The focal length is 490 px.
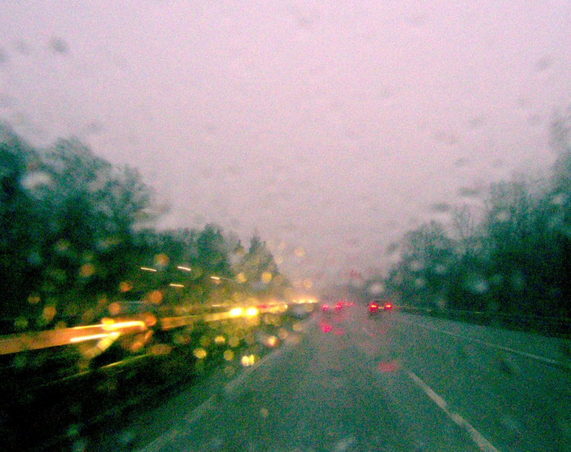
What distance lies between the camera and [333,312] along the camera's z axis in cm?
4532

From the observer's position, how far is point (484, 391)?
7.53 metres

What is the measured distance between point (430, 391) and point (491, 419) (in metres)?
2.05

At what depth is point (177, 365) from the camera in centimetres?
997

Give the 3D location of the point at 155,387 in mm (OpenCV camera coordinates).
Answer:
(-2162, 2656, 8192)

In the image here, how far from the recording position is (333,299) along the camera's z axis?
149 ft

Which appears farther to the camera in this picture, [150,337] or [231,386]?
[150,337]

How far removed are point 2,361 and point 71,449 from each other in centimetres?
191

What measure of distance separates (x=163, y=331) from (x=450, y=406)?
24.3 feet

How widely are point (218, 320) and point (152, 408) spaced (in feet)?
32.9

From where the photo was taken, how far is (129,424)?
20.8 feet

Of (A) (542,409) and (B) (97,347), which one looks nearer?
(A) (542,409)

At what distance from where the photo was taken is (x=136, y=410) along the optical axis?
6.94 m

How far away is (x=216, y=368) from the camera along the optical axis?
37.5 feet

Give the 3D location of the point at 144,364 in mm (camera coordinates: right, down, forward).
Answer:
(-2979, 2904, 10479)

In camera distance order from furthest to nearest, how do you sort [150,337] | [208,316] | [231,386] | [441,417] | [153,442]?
1. [208,316]
2. [150,337]
3. [231,386]
4. [441,417]
5. [153,442]

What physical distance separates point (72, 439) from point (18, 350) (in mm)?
1981

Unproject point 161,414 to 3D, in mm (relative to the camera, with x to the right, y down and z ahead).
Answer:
(-1698, 2545, 6659)

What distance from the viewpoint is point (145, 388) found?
7811mm

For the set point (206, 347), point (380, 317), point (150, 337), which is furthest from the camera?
point (380, 317)

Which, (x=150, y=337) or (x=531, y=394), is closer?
(x=531, y=394)

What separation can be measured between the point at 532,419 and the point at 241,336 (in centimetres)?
1307

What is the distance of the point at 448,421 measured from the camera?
5836 mm
